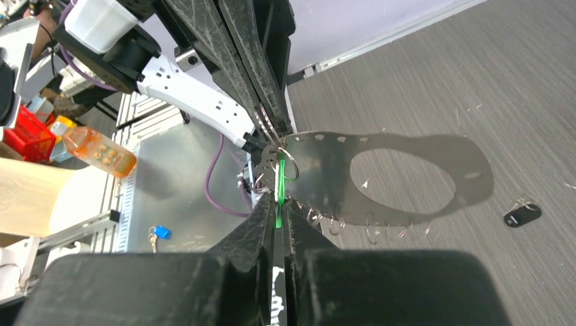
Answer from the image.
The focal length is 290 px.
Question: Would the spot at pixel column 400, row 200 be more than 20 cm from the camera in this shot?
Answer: Yes

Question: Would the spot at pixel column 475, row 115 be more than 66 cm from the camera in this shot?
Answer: No

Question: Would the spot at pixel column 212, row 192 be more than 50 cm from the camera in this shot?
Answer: Yes

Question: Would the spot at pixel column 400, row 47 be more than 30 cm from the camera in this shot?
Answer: Yes

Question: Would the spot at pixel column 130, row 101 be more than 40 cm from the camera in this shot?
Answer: Yes

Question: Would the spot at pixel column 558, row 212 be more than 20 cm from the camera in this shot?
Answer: Yes

